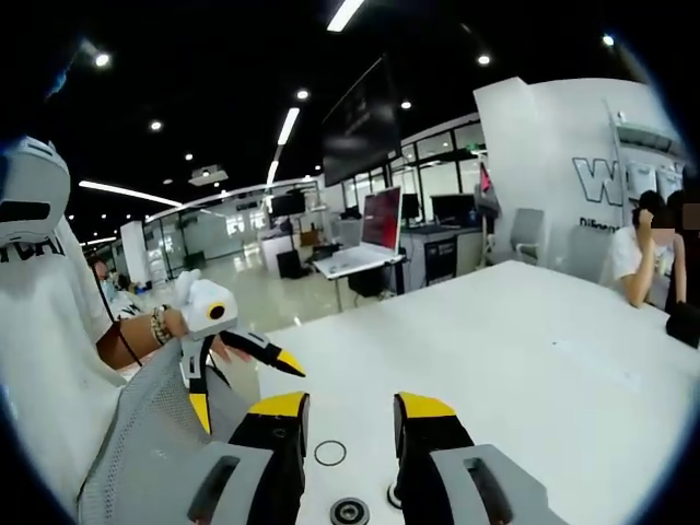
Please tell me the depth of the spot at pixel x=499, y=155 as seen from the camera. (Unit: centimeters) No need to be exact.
183 centimeters

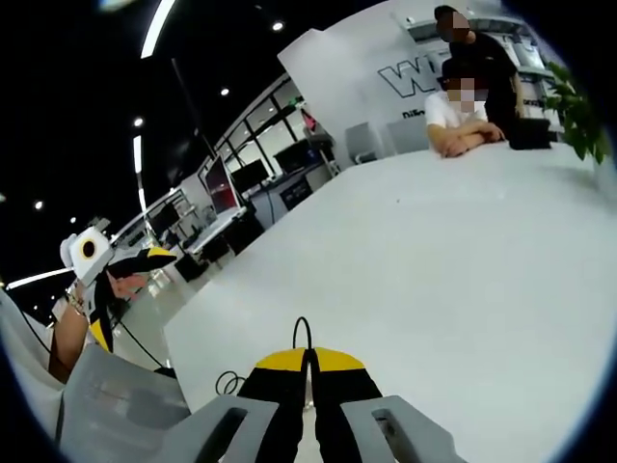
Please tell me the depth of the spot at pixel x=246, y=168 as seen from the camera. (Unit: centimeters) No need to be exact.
261 centimeters

